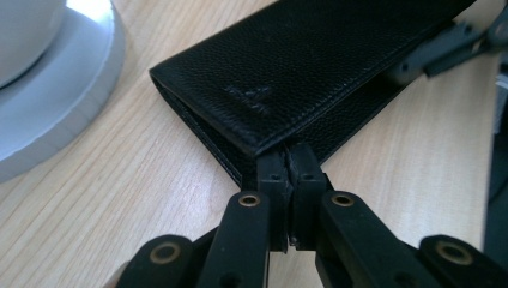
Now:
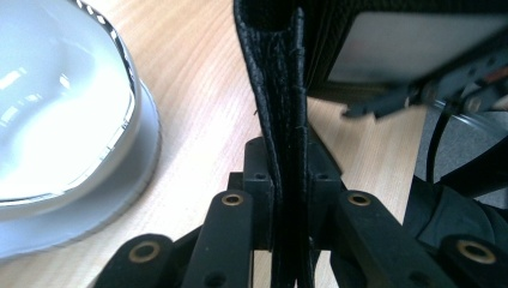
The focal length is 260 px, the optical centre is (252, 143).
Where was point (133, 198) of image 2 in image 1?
[76, 124]
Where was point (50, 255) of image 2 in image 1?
out of view
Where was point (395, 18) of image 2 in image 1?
moved
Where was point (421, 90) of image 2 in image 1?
moved
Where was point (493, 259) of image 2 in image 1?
on the gripper
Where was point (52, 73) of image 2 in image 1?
out of view
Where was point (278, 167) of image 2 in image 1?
moved
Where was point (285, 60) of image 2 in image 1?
moved
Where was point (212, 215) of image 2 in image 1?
on the gripper
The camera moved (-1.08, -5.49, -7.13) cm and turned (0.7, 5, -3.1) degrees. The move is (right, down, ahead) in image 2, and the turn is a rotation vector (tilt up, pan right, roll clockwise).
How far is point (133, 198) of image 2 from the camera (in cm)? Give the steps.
In image 1: (76, 124)
Lens distortion: small
Without the rotation = (76, 124) rotated by (-0.7, -5, 3.1) degrees = (42, 115)
Disparity in x = 42 - 133 = -91 px
Pixels from centre = 42 - 252 = -210 px
Depth = (focal length * move right - pixels from centre * move ahead) / disparity = (260 * (-1.08) - (-210) * (-7.13)) / (-91) = (-280.8 - 1497.3) / (-91) = -1778.1 / (-91) = 19.5 cm
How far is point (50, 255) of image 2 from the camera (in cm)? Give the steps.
In image 1: out of view, so can't triangulate
Estimated depth ≈ 17.6 cm
